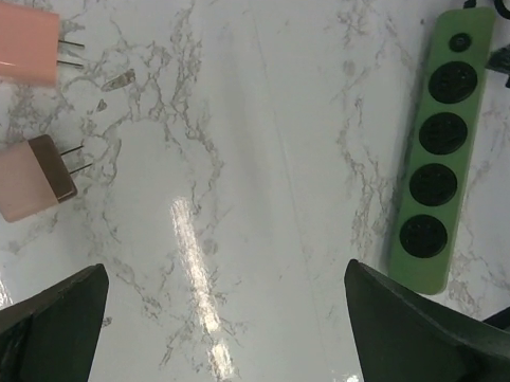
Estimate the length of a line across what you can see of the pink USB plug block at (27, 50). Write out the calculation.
Actual size ≈ 4.3 cm
Opposite edges: (22, 83), (34, 9)
Apparent size = √((34 − 22)² + (83 − 9)²) = 75 px
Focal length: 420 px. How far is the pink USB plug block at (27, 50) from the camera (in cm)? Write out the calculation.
Distance from the camera = focal length × actual size / apparent size = 420 × 4.3 / 75 = 24.1 cm
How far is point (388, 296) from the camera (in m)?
0.109
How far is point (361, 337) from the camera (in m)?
0.131
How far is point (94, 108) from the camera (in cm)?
27.9
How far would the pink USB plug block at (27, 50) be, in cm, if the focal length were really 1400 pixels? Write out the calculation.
Distance from the camera = focal length × actual size / apparent size = 1400 × 4.3 / 75 = 80.3 cm
